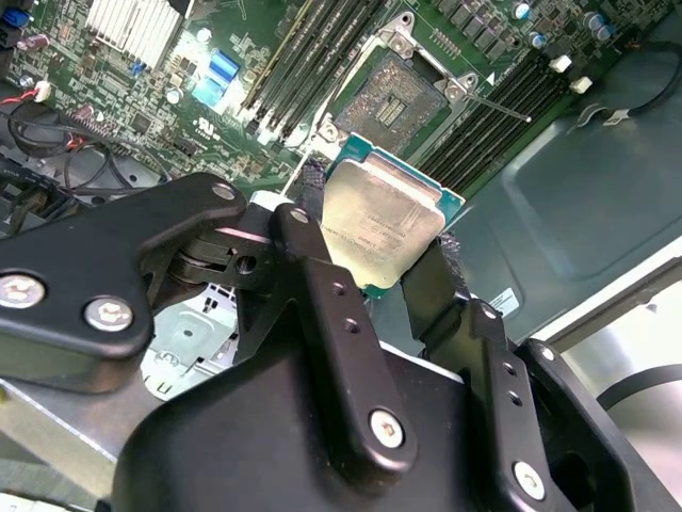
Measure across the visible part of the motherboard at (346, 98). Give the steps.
True size ≈ 35.7 cm
Edges: (41, 98), (578, 98)
Size in pixels = 578 − 41 = 537 px
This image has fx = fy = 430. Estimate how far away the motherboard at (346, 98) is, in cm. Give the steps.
Depth = focal length × true size ÷ size in pixels = 430 × 35.7 ÷ 537 = 28.6 cm
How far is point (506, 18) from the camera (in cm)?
24.8
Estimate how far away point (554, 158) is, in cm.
26.9
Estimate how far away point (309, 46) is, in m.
0.259
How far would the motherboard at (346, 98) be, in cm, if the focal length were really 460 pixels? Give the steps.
Depth = focal length × true size ÷ size in pixels = 460 × 35.7 ÷ 537 = 30.6 cm
